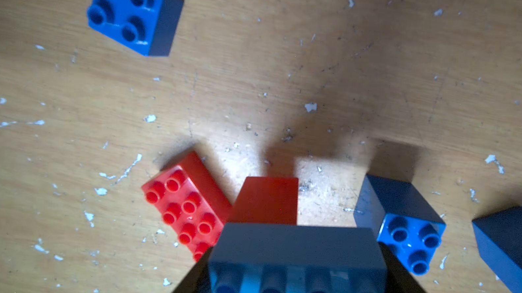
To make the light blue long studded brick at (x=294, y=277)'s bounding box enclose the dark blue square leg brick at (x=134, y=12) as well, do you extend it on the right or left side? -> left
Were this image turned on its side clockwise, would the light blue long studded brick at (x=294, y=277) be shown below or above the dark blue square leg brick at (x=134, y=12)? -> below
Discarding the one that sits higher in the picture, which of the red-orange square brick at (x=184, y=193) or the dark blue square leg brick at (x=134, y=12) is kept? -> the red-orange square brick
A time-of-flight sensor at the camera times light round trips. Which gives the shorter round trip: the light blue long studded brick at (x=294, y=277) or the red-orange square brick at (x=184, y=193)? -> the light blue long studded brick
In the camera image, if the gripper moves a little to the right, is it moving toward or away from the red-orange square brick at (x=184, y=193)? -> away from
